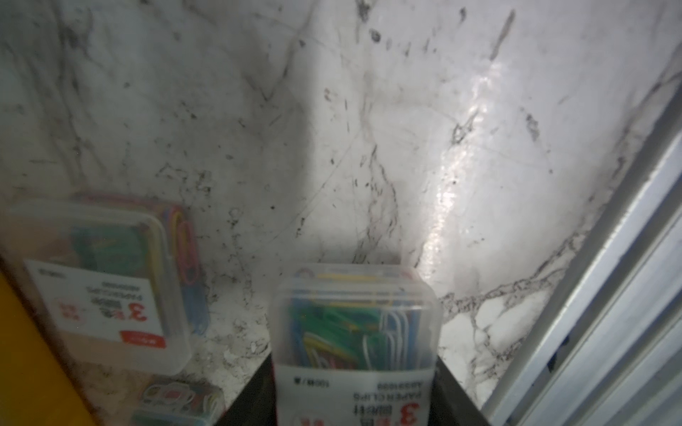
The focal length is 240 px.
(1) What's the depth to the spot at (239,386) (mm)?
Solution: around 69 millimeters
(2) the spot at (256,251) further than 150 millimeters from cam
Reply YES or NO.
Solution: NO
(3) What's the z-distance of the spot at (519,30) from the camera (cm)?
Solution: around 6.8 centimeters
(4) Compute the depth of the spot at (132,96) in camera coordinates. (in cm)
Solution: around 7.9 centimeters
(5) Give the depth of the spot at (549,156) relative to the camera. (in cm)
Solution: around 8.0 centimeters
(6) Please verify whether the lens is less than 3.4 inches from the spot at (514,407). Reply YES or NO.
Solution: NO
